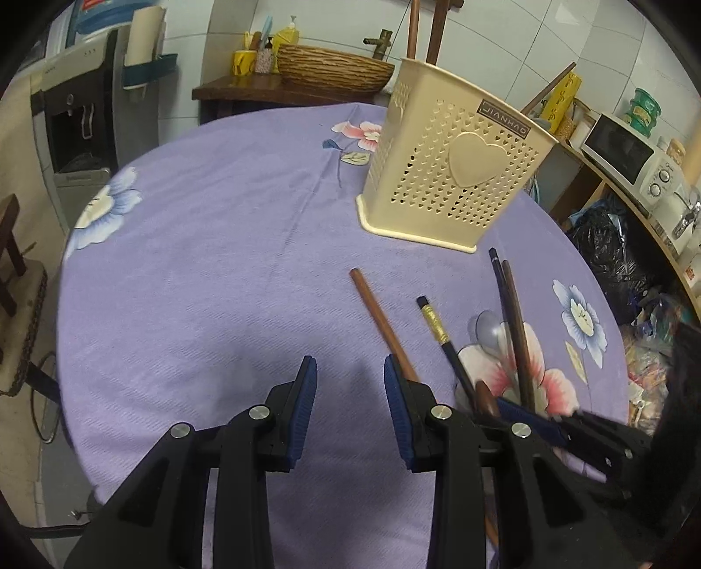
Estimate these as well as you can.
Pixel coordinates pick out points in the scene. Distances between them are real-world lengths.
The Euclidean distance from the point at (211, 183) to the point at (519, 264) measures 0.364 meters.
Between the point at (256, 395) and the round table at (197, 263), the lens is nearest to the point at (256, 395).
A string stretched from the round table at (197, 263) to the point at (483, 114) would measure 0.231 meters.
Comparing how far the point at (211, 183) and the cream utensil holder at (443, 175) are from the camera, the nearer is the cream utensil holder at (443, 175).
